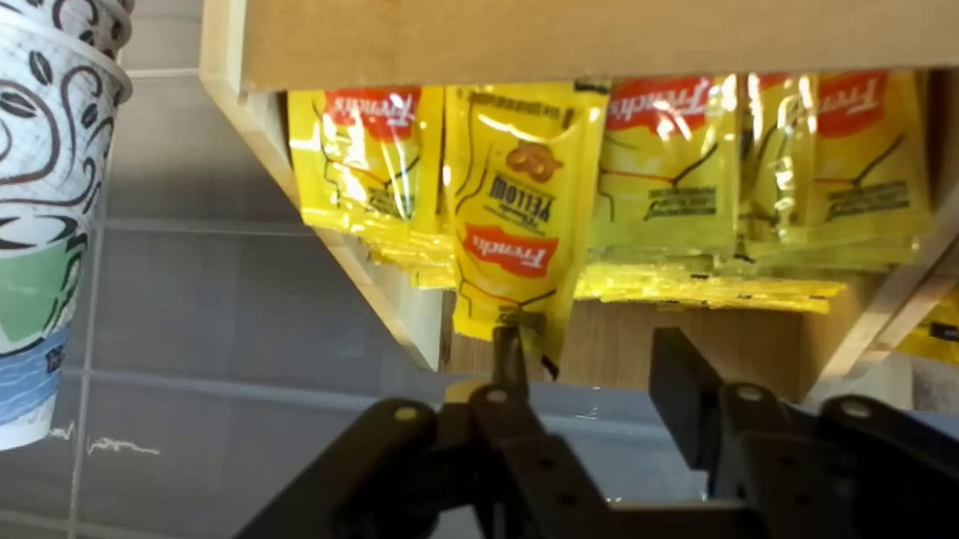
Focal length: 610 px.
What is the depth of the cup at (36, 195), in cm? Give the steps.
Actual size ≈ 11.6 cm
Opposite edges: (36, 24), (36, 438)
Size in pixels = 438 - 24 = 414 px
Depth = focal length × actual size / size in pixels = 610 × 11.6 / 414 = 17.1 cm
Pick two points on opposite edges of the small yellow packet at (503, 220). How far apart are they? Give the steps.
Actual size ≈ 3.3 cm
Opposite edges: (451, 214), (585, 232)
Size in pixels = √((585 - 451)² + (232 - 214)²) = 135 px
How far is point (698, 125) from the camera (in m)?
0.135
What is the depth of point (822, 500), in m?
0.088
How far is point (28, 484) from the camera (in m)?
0.422
